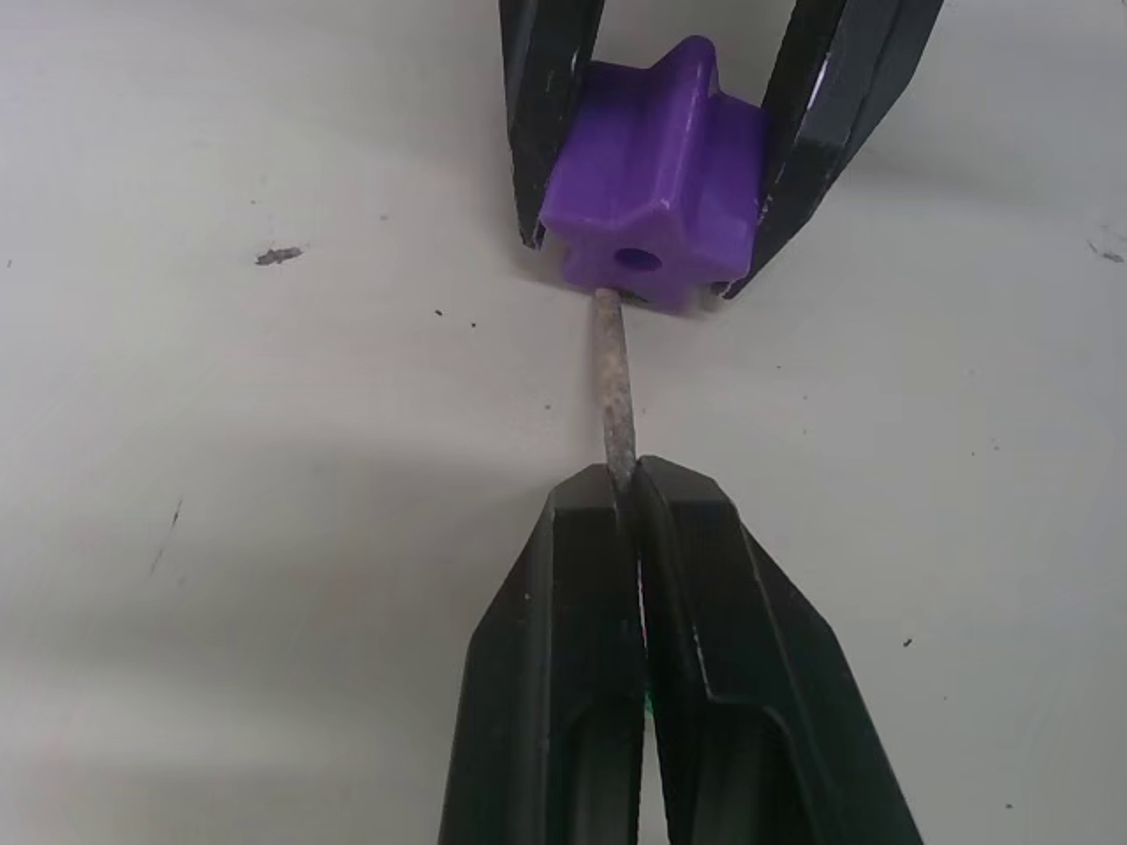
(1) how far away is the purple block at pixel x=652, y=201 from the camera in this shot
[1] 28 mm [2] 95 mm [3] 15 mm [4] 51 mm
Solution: [2] 95 mm
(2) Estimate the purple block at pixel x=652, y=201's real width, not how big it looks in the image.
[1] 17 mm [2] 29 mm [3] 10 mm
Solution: [2] 29 mm
